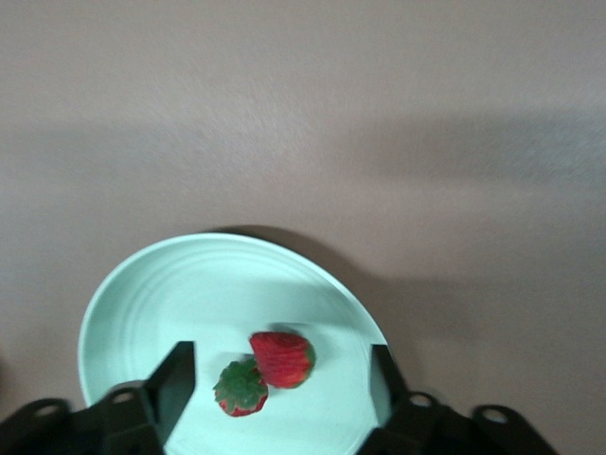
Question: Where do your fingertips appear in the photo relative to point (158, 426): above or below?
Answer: above

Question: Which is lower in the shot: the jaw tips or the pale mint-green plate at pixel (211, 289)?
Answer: the jaw tips

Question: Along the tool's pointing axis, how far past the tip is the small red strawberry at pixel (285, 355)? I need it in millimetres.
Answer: 39 millimetres

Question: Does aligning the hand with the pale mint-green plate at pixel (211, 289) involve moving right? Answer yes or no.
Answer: no

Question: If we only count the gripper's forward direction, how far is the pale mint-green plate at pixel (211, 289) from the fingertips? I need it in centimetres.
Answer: 6.3 centimetres

